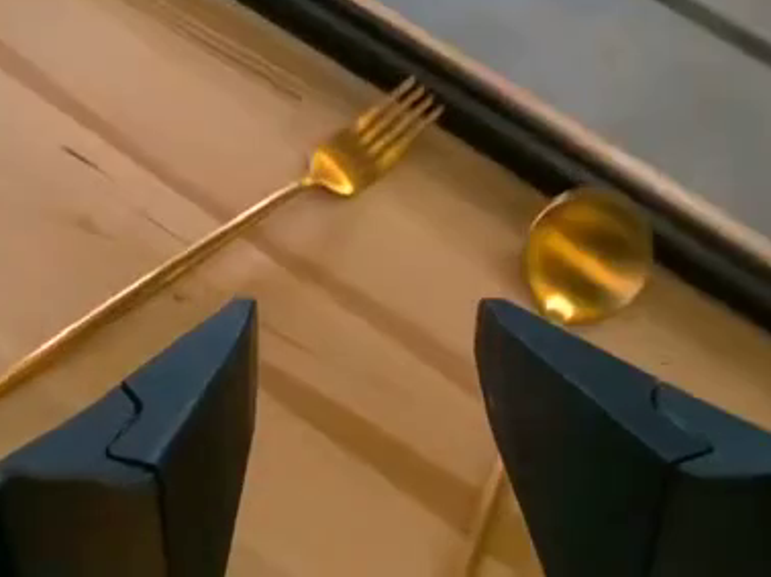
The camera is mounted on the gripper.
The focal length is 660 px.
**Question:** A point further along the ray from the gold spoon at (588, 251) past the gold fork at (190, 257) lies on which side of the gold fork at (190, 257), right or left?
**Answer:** left

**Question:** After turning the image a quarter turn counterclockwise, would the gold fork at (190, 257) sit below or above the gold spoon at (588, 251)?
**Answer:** below

